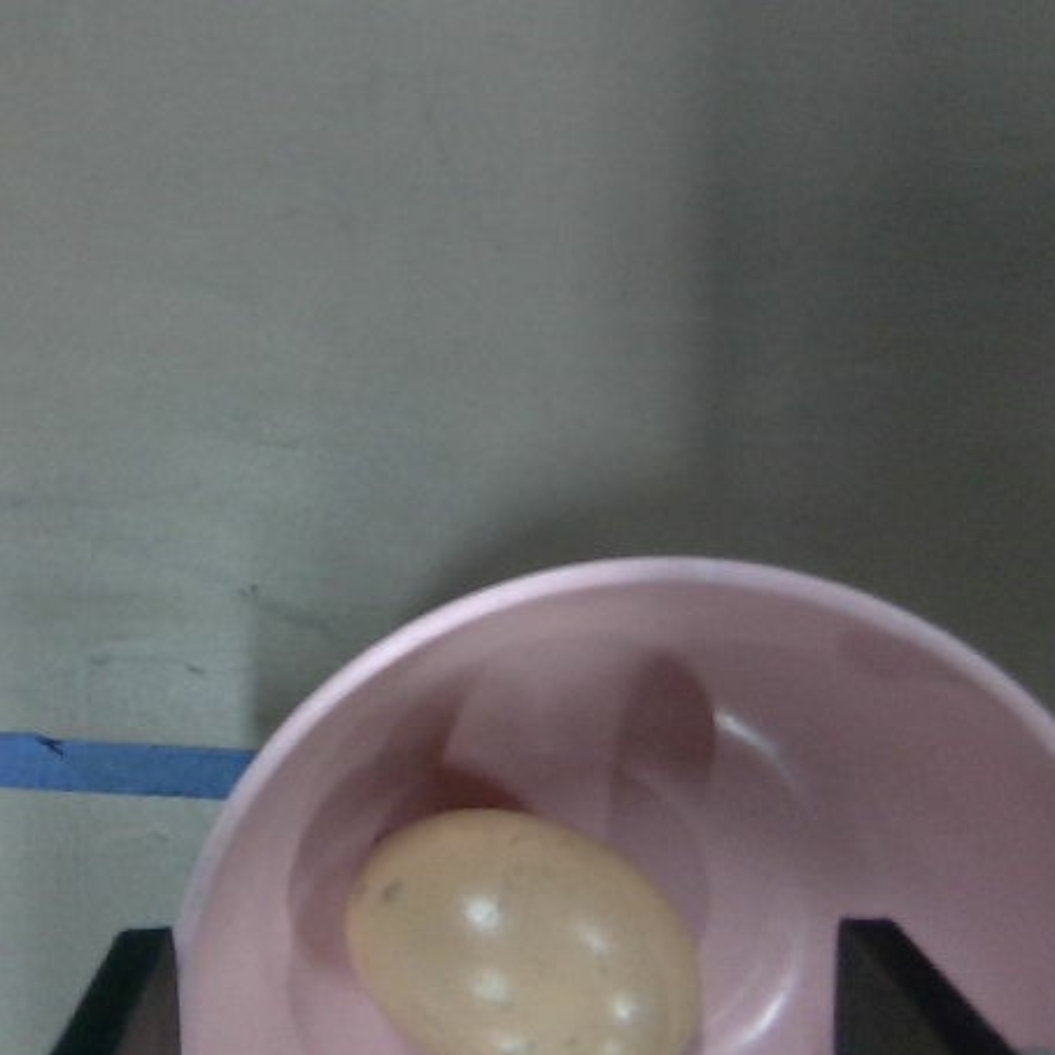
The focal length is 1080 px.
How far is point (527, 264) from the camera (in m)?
0.19
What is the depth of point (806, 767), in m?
0.18
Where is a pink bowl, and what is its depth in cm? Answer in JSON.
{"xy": [788, 746], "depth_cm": 18.4}
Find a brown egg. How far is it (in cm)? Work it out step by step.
Position in the image: (513, 944)
Edge pixels: (354, 884), (692, 1029)
Size in the image = √((692 − 354)² + (1029 − 884)²) = 368 px
Physical size ≈ 5.8 cm
Distance from the camera = focal length × physical size / size in the image = 1080 × 5.8 / 368 = 17.0 cm
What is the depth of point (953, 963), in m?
0.17
